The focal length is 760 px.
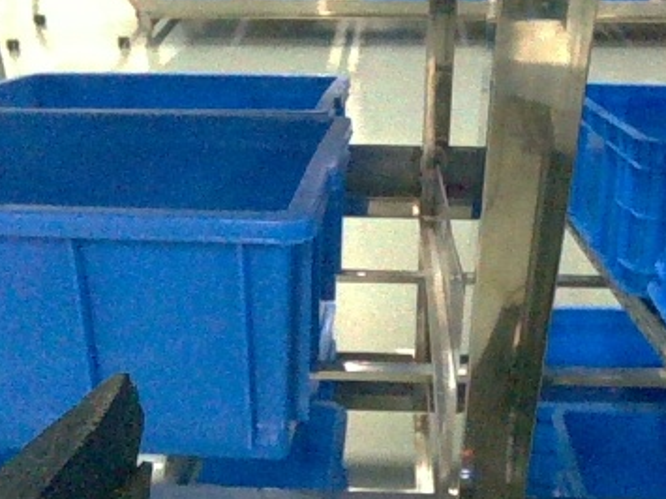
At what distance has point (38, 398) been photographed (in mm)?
498

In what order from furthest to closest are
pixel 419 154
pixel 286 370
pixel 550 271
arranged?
pixel 419 154 > pixel 286 370 > pixel 550 271

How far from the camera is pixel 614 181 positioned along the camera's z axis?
2.606 ft

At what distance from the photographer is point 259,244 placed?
441 mm

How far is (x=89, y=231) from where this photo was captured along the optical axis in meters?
0.440

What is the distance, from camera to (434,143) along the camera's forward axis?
1.099m

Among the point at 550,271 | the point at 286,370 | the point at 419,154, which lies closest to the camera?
the point at 550,271

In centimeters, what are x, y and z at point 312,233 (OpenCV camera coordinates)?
(-1.1, -0.9, 43.6)

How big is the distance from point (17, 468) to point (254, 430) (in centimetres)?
41.8

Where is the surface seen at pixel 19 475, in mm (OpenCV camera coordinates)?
(-33, 24, 83)

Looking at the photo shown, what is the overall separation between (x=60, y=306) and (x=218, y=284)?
0.098m

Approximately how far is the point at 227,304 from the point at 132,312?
5.9 centimetres

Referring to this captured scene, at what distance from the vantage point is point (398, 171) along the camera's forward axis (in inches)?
45.09

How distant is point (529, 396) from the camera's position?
0.377 metres

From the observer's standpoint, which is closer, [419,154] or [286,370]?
[286,370]

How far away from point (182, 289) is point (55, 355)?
96mm

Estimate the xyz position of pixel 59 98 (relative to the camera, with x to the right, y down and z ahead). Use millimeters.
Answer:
(-391, -218, 1118)

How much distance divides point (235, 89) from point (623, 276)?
604 millimetres

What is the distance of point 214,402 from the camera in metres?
0.486

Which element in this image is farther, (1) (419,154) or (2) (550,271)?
(1) (419,154)

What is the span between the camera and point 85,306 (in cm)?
46.6

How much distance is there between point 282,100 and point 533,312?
30.55 inches
